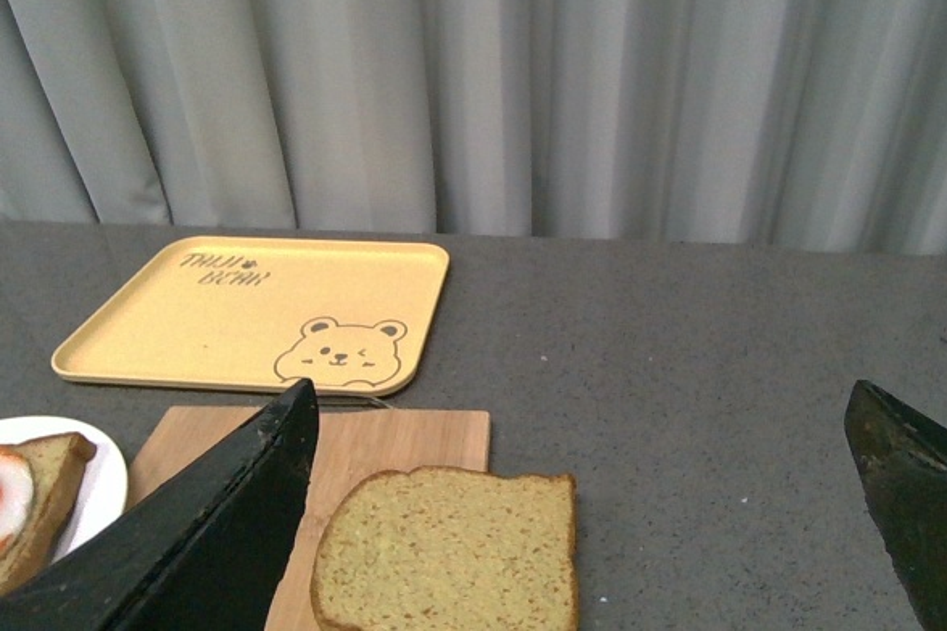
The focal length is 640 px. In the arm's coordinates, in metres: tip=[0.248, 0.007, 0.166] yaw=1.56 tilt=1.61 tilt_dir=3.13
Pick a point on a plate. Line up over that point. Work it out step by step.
Plate: pixel (105, 482)
Where the gripper would land: below the picture
Offset right in the picture ≈ -0.275 m
Offset up in the picture ≈ 0.207 m
Picture right, in the arm's axes = (cos(yaw), sin(yaw)) = (cos(1.56), sin(1.56)) = (0.011, 1.000)
Picture up, in the arm's axes = (-sin(yaw), cos(yaw)) = (-1.000, 0.011)
Move = offset right × picture right + offset up × picture up = -0.275 × (0.011, 1.000) + 0.207 × (-1.000, 0.011) = (-0.210, -0.273) m
Target = tip + move = (0.248, 0.007) + (-0.210, -0.273) = (0.038, -0.266) m
Length of the move = √((-0.210)² + (-0.273)²) = 0.344 m
Lined up already (within 0.02 m)? 0.344 ≥ 0.02, so no
